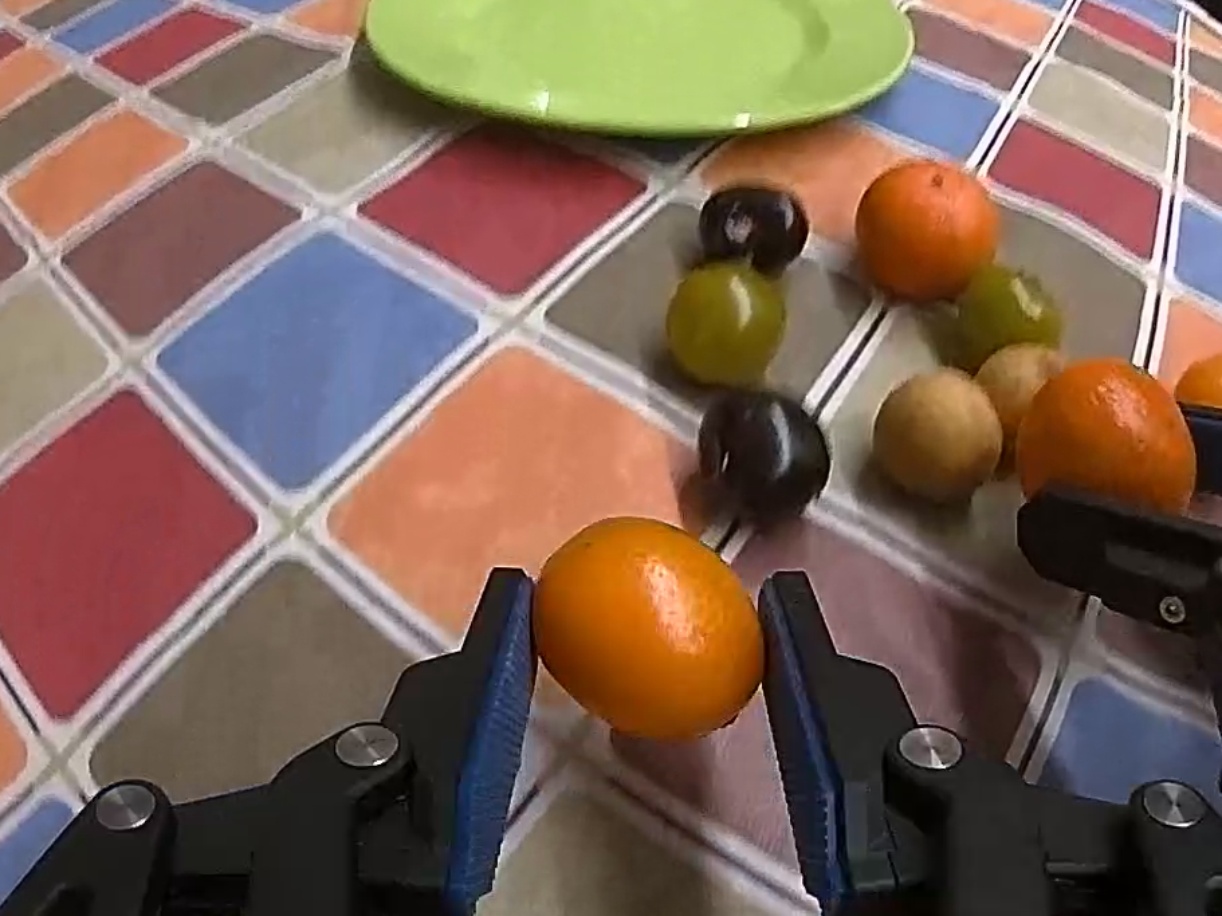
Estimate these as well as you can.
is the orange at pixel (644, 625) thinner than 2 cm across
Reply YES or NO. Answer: NO
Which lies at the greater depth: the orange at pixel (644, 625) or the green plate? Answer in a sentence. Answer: The more distant is the green plate.
